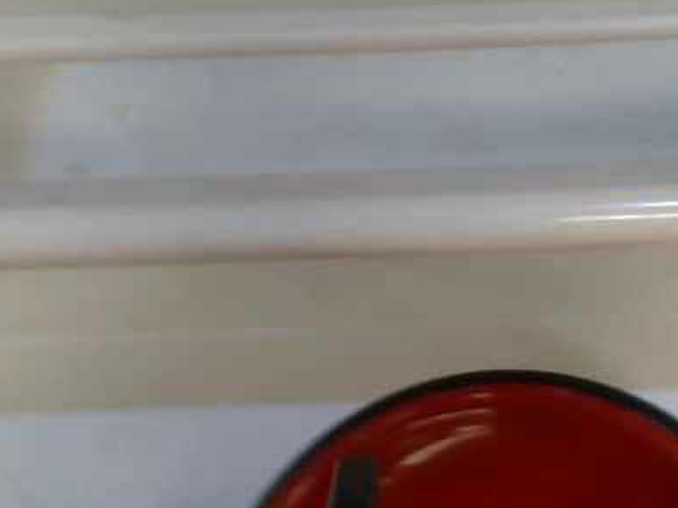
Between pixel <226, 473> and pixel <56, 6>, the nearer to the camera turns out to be pixel <56, 6>.
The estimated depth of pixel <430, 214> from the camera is 23.6 cm.
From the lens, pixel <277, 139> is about 38.7 cm away.
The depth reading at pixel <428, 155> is 37.9 cm.
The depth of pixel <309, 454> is 27.0 cm.
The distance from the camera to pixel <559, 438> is 28.4 cm.
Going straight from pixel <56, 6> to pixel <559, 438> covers 16.5 cm.
